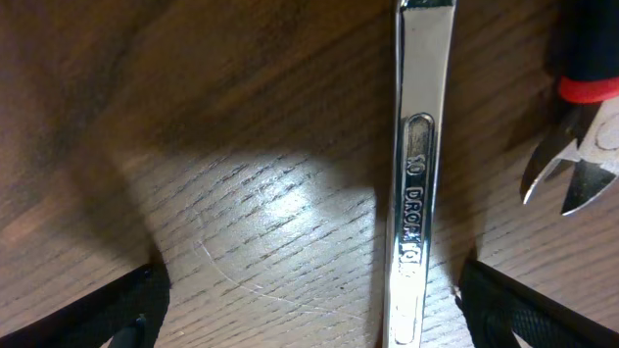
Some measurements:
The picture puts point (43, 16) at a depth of 6.2 cm.
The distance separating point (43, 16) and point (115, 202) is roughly 4.4 cm.
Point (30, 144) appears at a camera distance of 7.5 cm.
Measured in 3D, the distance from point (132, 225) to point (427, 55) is 8.5 cm.
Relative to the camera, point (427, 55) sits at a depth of 6.5 cm.
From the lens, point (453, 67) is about 6.7 cm away.
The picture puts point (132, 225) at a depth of 8.7 cm.
